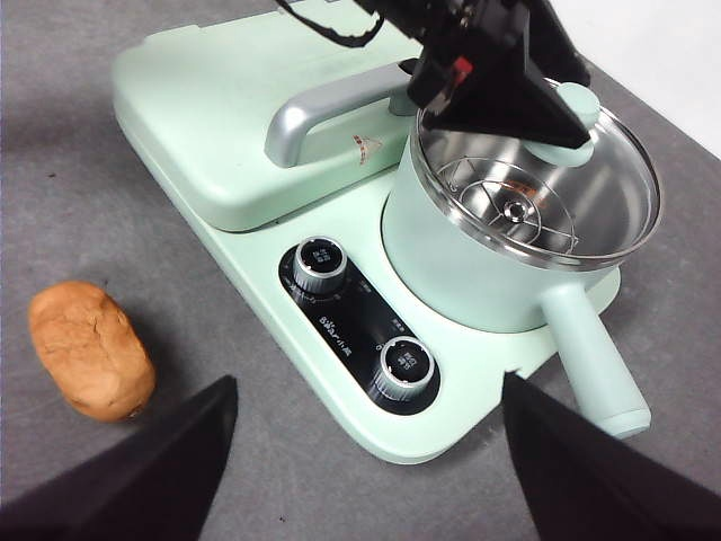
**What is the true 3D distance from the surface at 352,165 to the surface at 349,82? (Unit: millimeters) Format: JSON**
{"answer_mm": 57}

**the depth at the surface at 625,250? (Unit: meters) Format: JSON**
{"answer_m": 0.28}

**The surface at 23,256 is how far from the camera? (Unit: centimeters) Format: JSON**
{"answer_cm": 36}

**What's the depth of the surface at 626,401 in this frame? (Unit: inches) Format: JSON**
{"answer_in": 10}

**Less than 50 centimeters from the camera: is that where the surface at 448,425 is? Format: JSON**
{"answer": true}

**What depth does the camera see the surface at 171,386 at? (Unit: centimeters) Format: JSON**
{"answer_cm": 33}

